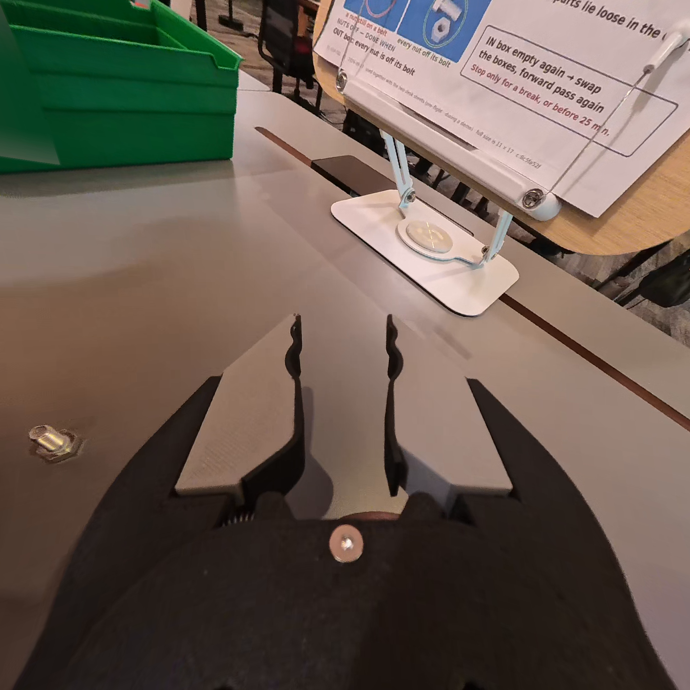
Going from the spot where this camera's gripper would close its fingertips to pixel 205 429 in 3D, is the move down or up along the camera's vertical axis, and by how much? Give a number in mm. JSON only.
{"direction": "down", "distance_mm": 36}

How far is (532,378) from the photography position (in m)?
0.27

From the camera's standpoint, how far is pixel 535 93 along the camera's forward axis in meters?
0.19

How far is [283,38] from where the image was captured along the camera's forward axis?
2.10m

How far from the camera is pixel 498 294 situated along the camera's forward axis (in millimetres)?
338

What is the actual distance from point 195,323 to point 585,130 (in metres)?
0.28

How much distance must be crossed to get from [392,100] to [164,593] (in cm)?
31.0

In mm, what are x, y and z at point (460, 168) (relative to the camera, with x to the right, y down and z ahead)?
(84, -128, 210)

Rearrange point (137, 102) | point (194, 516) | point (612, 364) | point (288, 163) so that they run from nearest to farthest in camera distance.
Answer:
point (194, 516) < point (137, 102) < point (612, 364) < point (288, 163)

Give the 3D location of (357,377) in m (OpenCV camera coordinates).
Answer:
(0.009, 0.025, 0.222)

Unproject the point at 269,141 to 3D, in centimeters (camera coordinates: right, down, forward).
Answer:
(-11.6, -31.6, 44.8)

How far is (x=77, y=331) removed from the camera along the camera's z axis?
18.8cm

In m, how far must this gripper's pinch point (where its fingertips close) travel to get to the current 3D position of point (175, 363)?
0.12

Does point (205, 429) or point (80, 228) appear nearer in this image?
point (205, 429)

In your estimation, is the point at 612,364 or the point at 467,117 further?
the point at 612,364

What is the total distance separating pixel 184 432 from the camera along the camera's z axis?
0.242ft

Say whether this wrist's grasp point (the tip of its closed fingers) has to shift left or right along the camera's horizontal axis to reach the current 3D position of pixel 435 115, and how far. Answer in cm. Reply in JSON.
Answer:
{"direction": "right", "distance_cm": 6.9}

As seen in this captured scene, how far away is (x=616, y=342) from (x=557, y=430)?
198 millimetres

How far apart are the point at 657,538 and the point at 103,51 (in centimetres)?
56.3

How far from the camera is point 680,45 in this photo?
148mm

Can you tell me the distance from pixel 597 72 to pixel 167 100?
0.36 meters

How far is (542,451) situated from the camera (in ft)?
0.23

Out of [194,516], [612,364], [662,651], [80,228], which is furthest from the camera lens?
[612,364]

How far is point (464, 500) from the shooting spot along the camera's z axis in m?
0.06

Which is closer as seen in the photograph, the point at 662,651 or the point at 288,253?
the point at 662,651

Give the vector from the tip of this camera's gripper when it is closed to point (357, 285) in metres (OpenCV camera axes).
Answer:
(0.012, -0.045, 0.137)

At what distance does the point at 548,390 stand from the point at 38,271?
42.2 centimetres
